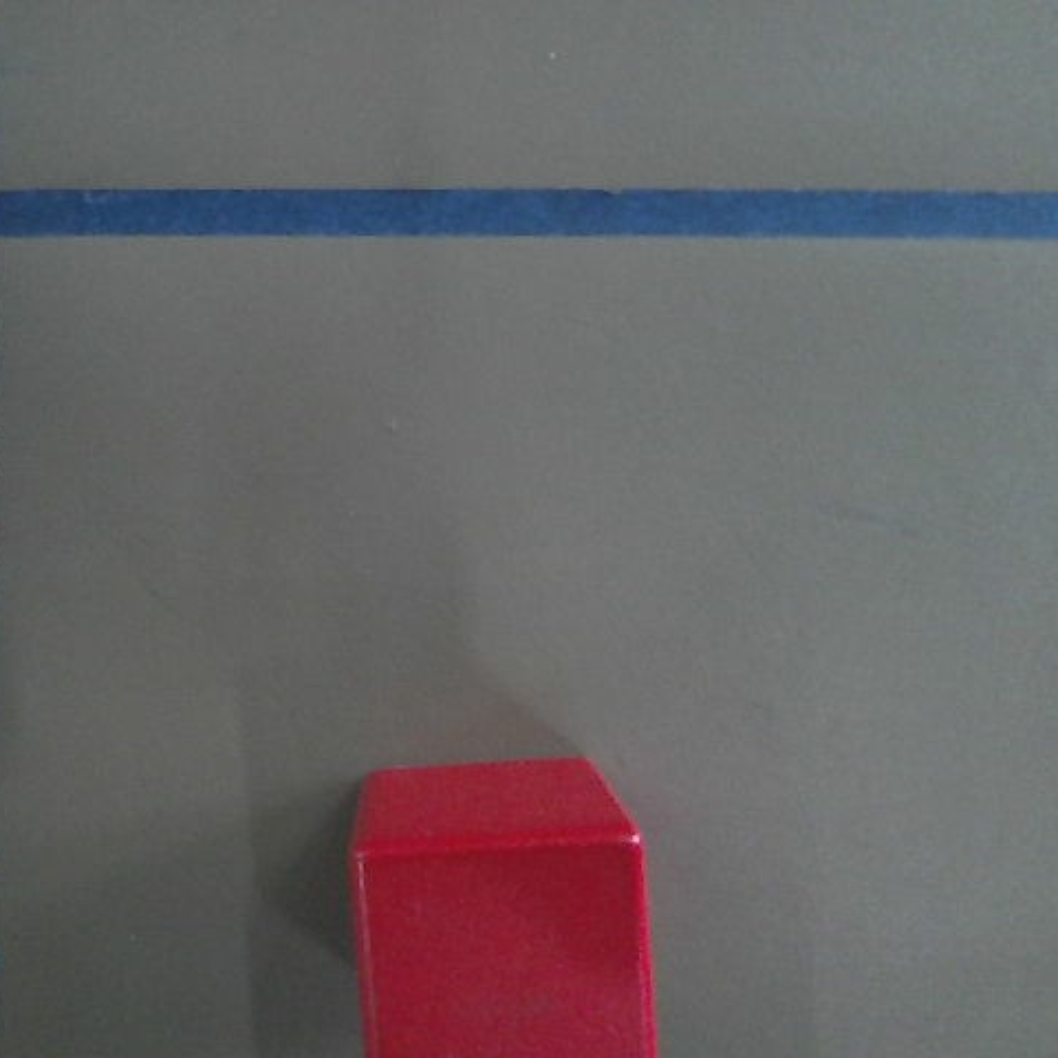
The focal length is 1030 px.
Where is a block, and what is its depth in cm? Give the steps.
Position in the image: (503, 902)
Opposite edges: (356, 919), (649, 904)
Size in pixels = sqrt((649 - 356)^2 + (919 - 904)^2) = 293 px
Real size ≈ 4.8 cm
Depth = focal length * real size / size in pixels = 1030 * 4.8 / 293 = 16.9 cm
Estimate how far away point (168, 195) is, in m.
0.217
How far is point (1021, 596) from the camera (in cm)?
21.9
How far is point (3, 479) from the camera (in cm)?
22.1
